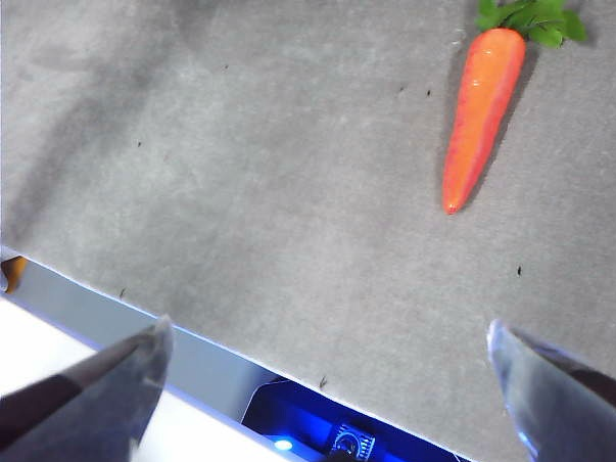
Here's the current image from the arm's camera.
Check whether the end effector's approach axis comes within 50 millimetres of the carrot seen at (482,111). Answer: No.
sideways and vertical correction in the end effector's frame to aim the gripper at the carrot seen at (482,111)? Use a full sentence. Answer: Aligning the claw with the carrot seen at (482,111) in the gripper's frame takes 107 millimetres to the right and 41 millimetres up.
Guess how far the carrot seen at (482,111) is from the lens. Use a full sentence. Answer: The carrot seen at (482,111) lies at roughly 334 millimetres from the camera.
